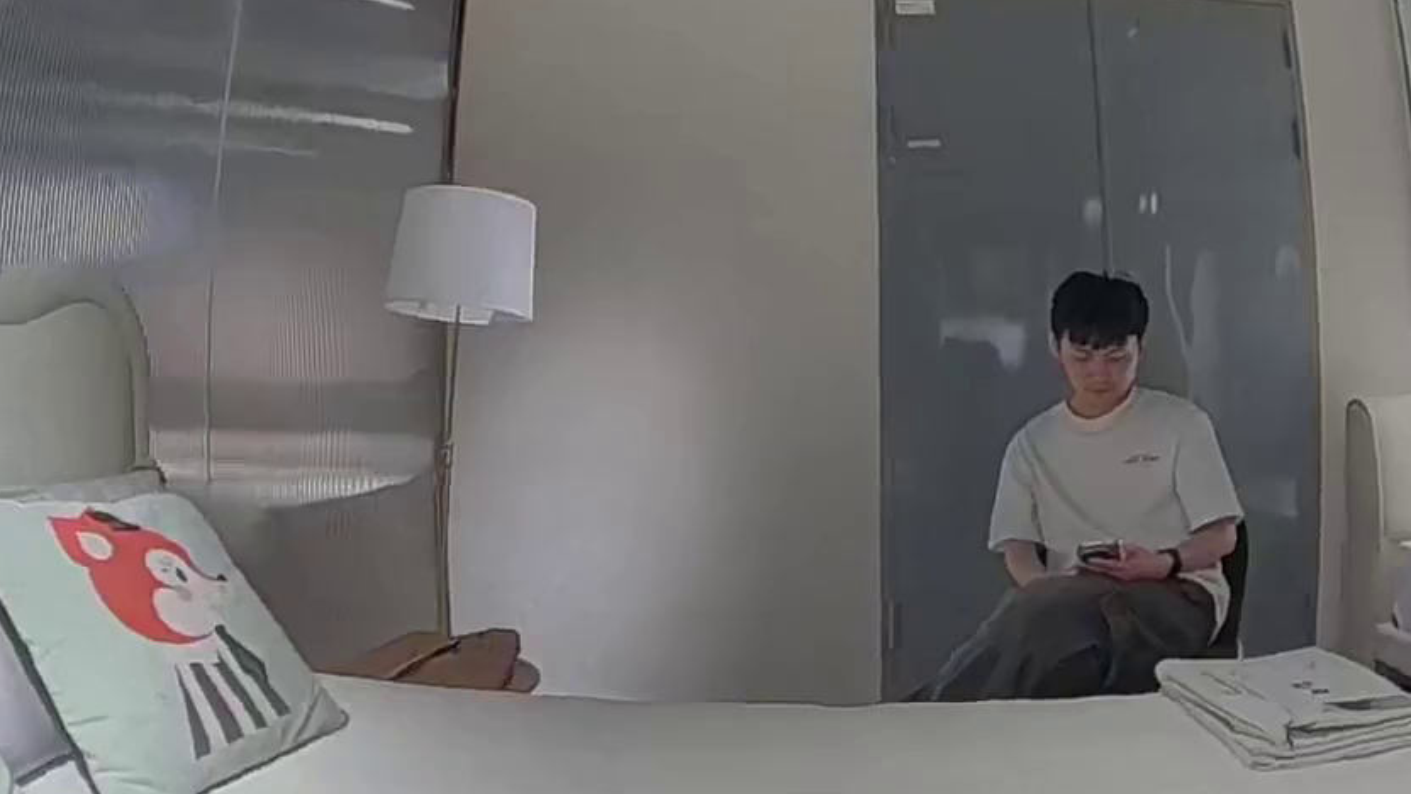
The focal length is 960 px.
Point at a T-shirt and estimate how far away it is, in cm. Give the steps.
Position in the image: (1140, 472)
Endpoints: (993, 504), (1219, 452)
Span in the image = sqrt((1219 - 993)**2 + (504 - 452)**2) = 232 px
Actual span ~ 49.3 cm
Depth = focal length * actual span / span in the image = 960 * 49.3 / 232 = 204.0 cm
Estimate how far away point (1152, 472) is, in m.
1.877
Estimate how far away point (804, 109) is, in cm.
293.8
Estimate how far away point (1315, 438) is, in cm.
290.0
